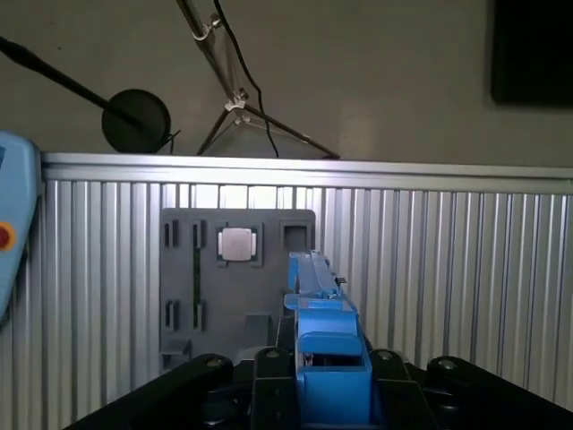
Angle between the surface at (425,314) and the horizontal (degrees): 0 degrees
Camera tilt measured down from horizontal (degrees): 87 degrees
